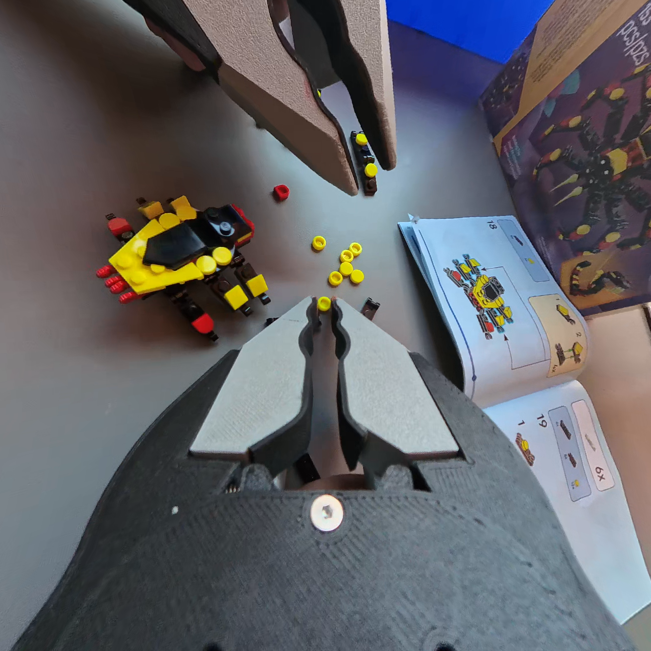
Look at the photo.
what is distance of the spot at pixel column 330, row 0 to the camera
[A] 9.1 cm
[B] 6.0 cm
A
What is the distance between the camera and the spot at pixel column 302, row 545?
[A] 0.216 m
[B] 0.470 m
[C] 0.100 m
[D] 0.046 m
D
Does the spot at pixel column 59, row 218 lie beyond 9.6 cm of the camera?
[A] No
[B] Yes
B
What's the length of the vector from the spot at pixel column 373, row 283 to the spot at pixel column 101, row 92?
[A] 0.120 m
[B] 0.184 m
B
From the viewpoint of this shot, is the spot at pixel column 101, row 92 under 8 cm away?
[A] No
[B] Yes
A
